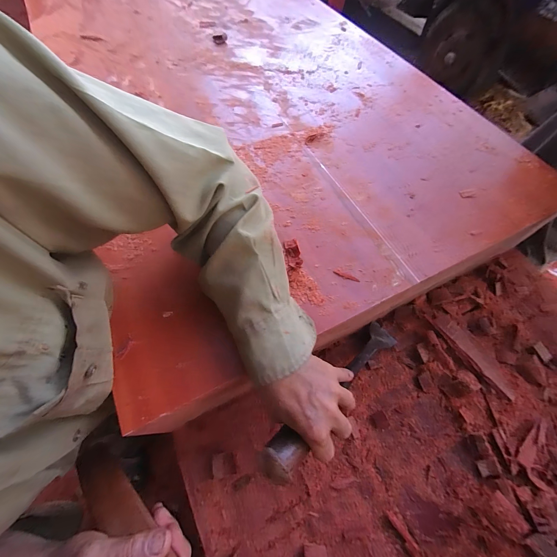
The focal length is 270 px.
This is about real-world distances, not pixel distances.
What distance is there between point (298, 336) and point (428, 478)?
0.323m

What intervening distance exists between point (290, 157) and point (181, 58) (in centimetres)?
40.1

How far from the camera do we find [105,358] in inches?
9.85

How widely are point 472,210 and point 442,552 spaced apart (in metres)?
0.483

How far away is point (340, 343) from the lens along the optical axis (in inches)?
19.15

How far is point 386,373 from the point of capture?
461 millimetres

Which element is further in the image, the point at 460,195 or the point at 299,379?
the point at 460,195

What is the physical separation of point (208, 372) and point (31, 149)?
24.2cm

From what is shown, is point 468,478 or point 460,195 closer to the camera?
point 468,478

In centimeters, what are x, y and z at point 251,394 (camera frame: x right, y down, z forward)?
(-4.4, 18.8, 43.8)

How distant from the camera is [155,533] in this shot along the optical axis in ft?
0.717

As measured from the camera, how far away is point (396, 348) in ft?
1.584

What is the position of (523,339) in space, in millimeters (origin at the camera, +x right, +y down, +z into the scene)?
(431, 108, 476)

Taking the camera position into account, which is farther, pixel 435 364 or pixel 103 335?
pixel 435 364

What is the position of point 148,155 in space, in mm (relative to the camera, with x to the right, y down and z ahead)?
(-94, -89, 197)

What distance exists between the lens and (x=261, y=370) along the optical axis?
0.862 ft

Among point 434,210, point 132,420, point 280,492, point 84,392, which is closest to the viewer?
point 84,392

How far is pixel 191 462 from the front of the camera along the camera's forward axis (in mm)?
387

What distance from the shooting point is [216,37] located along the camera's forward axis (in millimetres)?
651

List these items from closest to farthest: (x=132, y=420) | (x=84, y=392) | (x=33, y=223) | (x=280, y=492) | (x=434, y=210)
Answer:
1. (x=33, y=223)
2. (x=84, y=392)
3. (x=132, y=420)
4. (x=280, y=492)
5. (x=434, y=210)

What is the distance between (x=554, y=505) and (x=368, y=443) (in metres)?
0.241

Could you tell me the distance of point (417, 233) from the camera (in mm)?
406

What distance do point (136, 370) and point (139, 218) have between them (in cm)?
17.3
